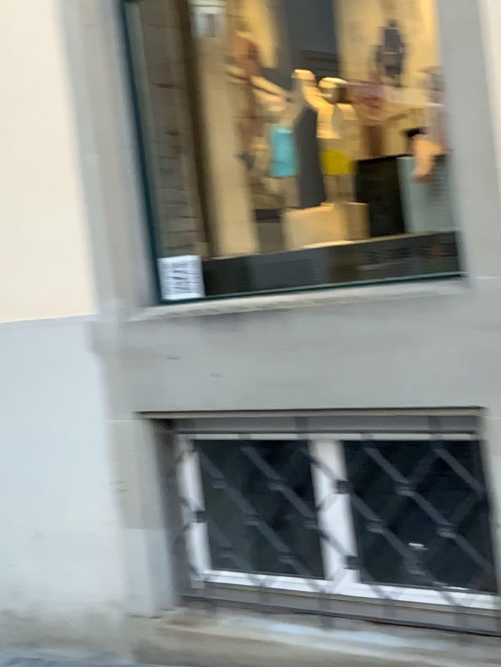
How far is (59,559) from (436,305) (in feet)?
7.28

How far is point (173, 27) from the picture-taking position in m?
4.47

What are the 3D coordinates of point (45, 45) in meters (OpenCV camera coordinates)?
(-0.89, -1.25, 4.16)

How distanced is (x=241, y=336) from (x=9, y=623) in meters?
1.95

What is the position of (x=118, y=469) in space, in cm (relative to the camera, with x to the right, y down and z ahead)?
(-55, 56, 417)

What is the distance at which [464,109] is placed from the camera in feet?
10.2

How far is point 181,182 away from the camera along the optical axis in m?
4.53

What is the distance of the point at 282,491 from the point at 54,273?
136 cm

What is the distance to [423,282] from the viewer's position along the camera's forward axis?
3.94 metres

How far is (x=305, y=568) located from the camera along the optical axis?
3.83 metres

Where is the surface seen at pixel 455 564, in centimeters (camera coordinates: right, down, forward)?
(70, 79, 341)

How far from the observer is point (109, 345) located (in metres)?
4.11

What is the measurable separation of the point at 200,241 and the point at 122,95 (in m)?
0.86

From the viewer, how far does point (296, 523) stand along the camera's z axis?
392 cm

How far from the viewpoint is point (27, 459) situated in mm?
4529

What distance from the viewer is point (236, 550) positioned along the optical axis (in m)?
4.09
